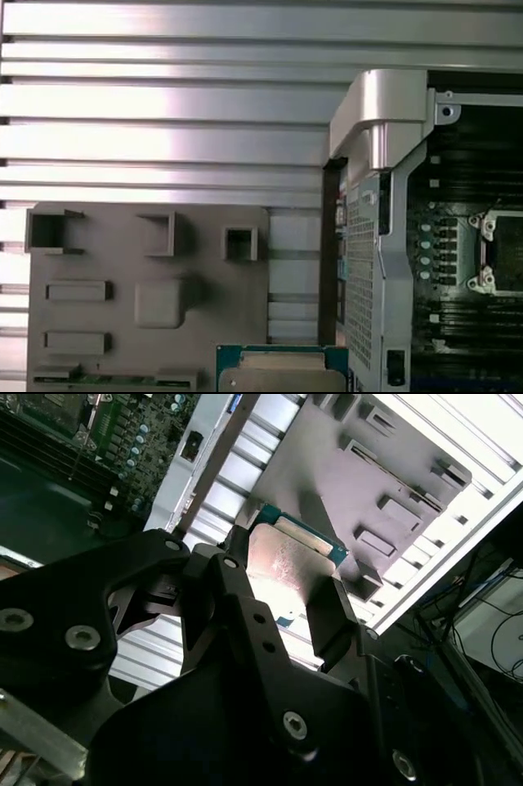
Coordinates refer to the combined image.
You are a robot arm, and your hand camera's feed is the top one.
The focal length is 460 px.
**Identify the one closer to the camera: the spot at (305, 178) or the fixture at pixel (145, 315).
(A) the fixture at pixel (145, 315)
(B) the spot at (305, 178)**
(A) the fixture at pixel (145, 315)

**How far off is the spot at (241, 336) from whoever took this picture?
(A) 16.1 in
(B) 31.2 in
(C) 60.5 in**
(A) 16.1 in

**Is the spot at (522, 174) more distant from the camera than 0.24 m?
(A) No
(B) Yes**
(B) Yes

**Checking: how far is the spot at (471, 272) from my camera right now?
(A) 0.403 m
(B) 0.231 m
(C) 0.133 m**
(A) 0.403 m

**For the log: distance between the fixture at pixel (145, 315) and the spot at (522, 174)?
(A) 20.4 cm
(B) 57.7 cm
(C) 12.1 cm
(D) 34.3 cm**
(D) 34.3 cm

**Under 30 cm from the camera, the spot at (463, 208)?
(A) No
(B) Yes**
(A) No

